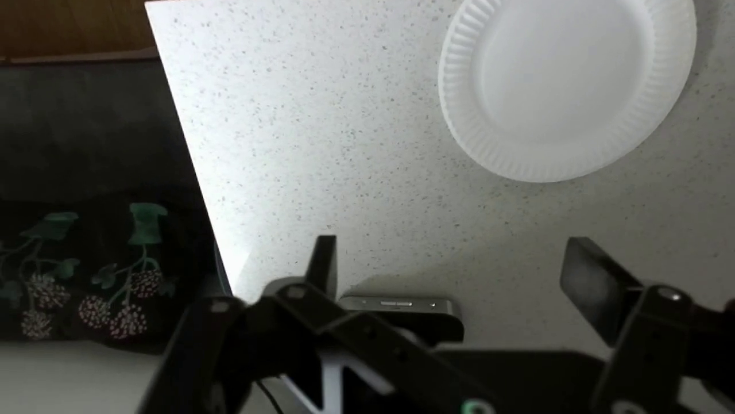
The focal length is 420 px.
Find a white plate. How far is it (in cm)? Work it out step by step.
Position in the image: (565, 69)
Endpoints: (439, 91), (680, 91)
Size in pixels = 680 - 439 = 241 px
Real size ≈ 22.1 cm
Depth = focal length · real size / size in pixels = 420 · 22.1 / 241 = 38.5 cm
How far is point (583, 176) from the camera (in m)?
0.457
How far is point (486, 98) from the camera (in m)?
0.421
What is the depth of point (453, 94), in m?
0.411
